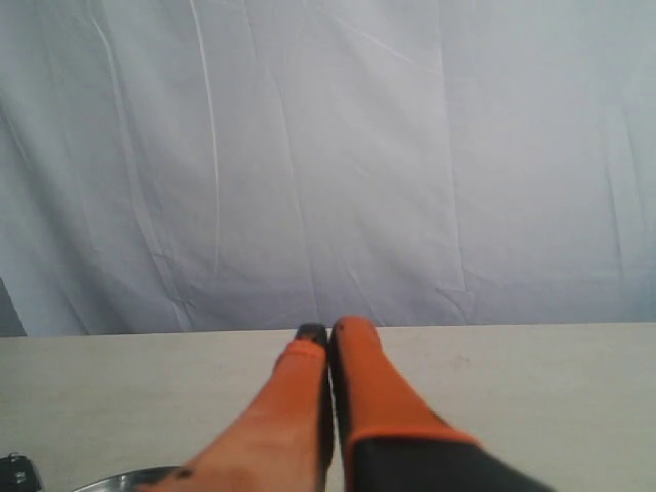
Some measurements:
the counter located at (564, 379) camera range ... 55.5 cm
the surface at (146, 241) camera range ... 86.7 cm
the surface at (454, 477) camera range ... 6.2 cm
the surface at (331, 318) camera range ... 86.2 cm
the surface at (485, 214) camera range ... 77.8 cm
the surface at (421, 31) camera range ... 71.5 cm
